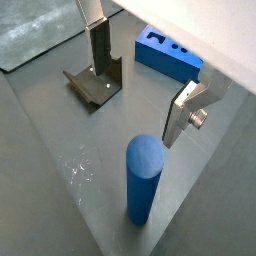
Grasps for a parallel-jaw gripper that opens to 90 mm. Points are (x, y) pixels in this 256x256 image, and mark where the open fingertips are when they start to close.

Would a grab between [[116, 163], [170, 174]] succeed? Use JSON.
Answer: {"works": true}

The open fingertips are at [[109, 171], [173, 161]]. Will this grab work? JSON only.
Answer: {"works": true}

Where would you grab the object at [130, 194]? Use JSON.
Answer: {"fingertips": [[117, 165], [169, 178]]}

